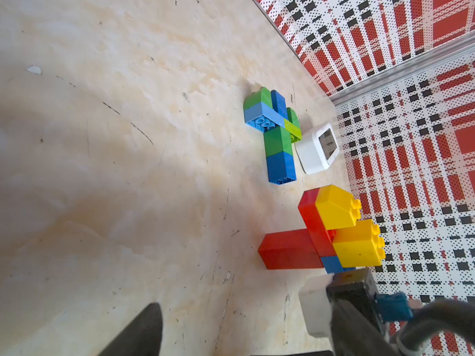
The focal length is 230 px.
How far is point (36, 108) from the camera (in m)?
0.149
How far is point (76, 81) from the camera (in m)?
0.171
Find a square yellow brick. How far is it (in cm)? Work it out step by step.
Pixel: (357, 242)
Edges: (334, 248), (383, 240)
Apparent size = sqrt((383 - 334)^2 + (248 - 240)^2) = 50 px
True size ≈ 4.9 cm
Depth = focal length * true size / apparent size = 230 * 4.9 / 50 = 22.5 cm
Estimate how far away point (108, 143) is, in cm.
18.0
